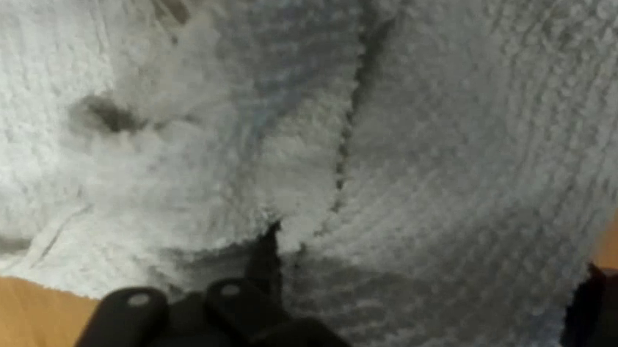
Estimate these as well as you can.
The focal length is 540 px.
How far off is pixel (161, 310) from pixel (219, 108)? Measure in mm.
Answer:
47 millimeters
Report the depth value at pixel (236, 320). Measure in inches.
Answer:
4.2 inches
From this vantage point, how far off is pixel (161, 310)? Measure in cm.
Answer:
11.0 centimeters
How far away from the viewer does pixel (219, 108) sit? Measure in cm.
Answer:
12.5 centimeters
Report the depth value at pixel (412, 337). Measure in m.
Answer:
0.131 meters
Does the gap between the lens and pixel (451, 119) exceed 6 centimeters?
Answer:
yes
